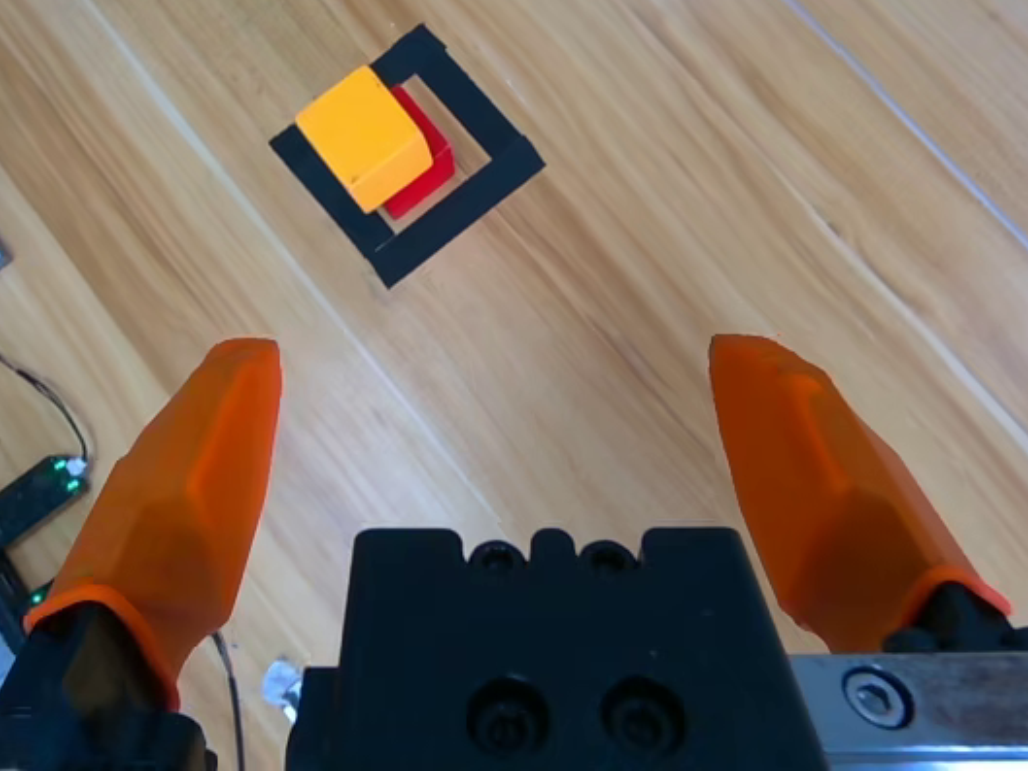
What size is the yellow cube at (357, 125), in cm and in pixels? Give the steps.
Real span ≈ 5.1 cm
Endpoints: (329, 89), (404, 186)
Span in the image = √((404 - 329)² + (186 - 89)²) = 123 px
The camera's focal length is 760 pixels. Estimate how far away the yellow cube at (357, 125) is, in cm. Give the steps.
Distance = focal length · real span / span in the image = 760 · 5.1 / 123 = 31.5 cm
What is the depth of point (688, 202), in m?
0.381
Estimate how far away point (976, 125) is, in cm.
37.8
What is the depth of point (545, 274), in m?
0.380
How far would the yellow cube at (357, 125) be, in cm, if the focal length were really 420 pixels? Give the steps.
Distance = focal length · real span / span in the image = 420 · 5.1 / 123 = 17.4 cm
